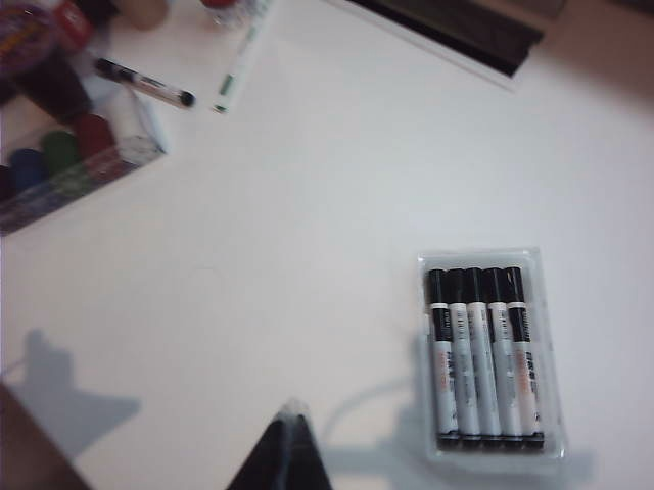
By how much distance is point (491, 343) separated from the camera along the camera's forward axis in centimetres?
38.4

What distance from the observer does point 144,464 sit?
0.407m

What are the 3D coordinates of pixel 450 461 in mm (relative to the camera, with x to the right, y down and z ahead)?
(93, 174, 372)

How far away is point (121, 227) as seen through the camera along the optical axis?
0.498m

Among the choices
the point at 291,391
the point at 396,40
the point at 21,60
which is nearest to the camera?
the point at 291,391

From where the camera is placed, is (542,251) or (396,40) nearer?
(542,251)

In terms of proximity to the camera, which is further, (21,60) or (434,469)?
(21,60)

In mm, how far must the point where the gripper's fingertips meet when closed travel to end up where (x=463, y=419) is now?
311

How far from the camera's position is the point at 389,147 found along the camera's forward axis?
1.576 ft

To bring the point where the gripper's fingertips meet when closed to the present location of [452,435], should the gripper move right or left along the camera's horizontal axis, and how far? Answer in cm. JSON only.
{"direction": "right", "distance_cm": 10.2}

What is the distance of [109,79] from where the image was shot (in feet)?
1.864

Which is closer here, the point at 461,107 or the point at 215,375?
the point at 215,375

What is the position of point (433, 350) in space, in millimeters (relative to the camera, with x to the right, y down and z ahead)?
(85, 90, 391)

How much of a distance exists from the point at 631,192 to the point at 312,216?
0.970 feet

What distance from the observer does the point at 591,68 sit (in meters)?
0.474

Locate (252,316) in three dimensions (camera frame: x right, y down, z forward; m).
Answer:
(-0.076, 0.070, 0.439)

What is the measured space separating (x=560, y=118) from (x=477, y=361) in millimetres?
257

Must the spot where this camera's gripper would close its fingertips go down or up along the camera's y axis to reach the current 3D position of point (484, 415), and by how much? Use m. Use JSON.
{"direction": "down", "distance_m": 0.098}

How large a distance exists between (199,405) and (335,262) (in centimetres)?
17.8

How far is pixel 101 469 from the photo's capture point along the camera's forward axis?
41.1 cm

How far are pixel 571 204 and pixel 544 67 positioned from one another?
0.156 meters

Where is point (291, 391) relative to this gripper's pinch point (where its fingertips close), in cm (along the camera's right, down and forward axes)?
(-2.7, 9.3, 31.4)

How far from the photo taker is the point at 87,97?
1.787 feet

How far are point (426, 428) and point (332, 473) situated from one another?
85 mm

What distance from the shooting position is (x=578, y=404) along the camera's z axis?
0.372m

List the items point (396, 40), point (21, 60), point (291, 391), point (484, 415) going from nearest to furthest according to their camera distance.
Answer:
1. point (484, 415)
2. point (291, 391)
3. point (21, 60)
4. point (396, 40)

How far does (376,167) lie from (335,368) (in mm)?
203
